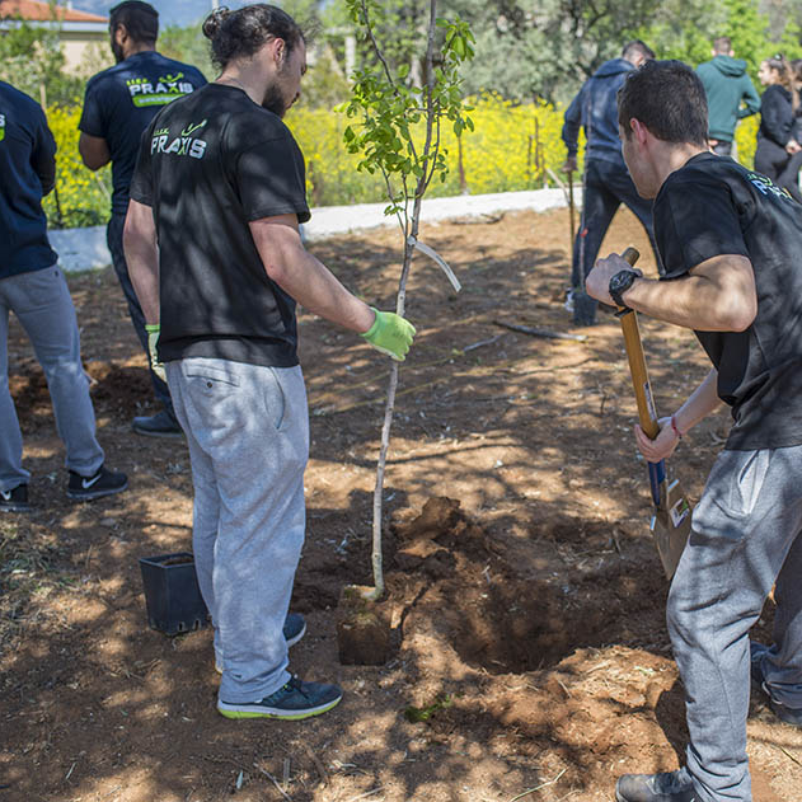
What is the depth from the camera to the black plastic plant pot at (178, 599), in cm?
310.9
